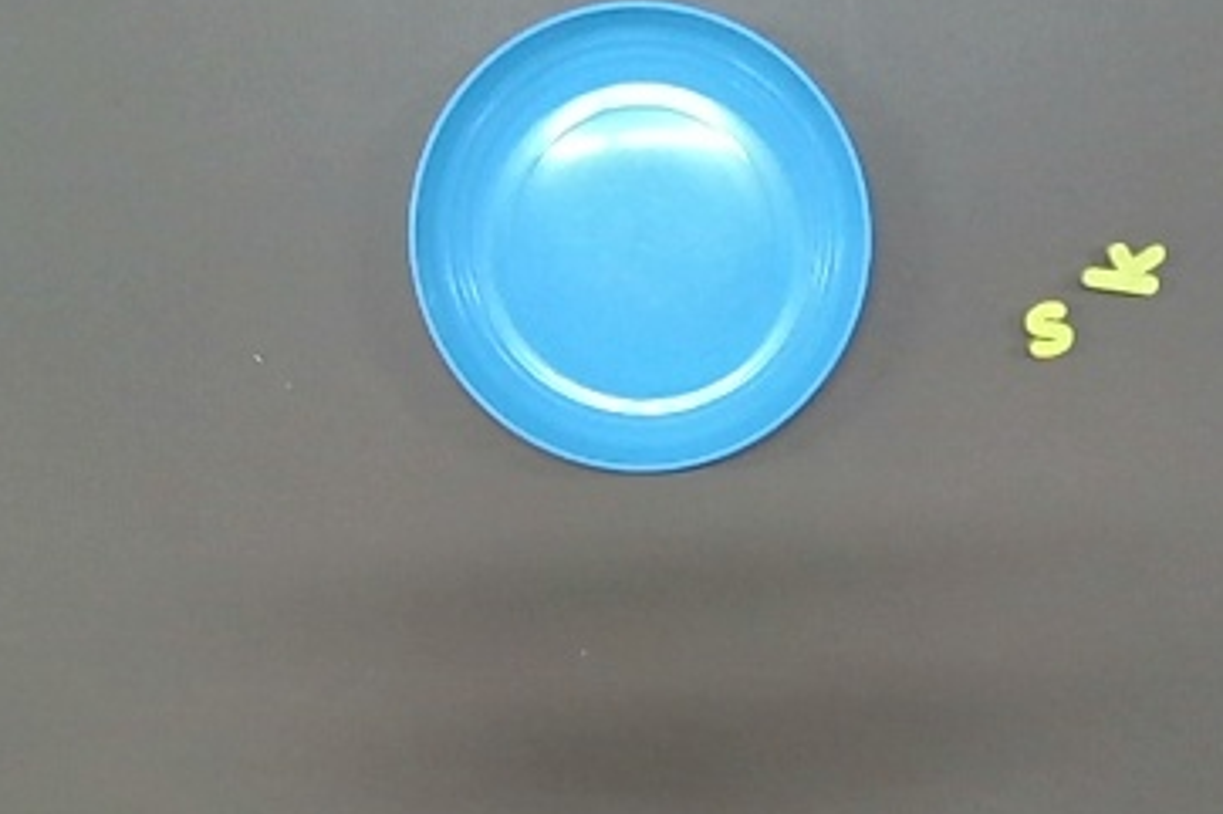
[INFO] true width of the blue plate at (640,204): 8 in
